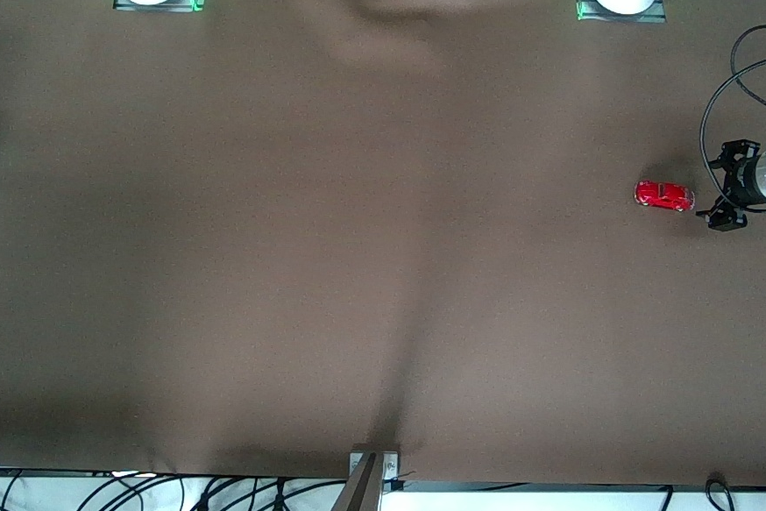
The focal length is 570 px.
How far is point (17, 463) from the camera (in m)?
0.96
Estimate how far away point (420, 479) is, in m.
0.95
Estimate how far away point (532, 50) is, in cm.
121.8
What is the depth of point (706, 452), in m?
0.97
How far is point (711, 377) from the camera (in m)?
1.01
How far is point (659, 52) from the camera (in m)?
1.22
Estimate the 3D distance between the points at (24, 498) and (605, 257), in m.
1.09
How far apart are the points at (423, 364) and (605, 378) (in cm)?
31.9
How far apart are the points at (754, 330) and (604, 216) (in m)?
0.32
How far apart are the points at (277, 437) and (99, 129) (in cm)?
70.5
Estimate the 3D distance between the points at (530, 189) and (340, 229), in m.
0.38
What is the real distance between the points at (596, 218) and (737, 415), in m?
0.41
